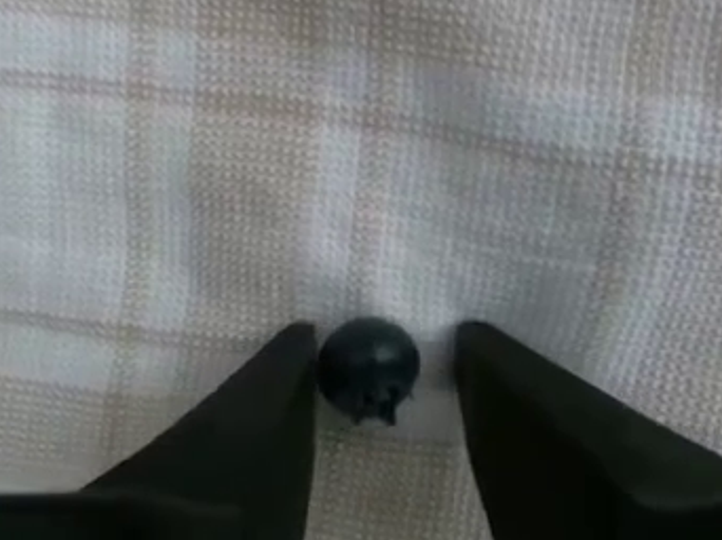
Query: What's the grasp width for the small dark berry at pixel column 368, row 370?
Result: roughly 1.5 centimeters
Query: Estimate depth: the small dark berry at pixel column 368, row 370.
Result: I'd estimate 9.9 centimeters.
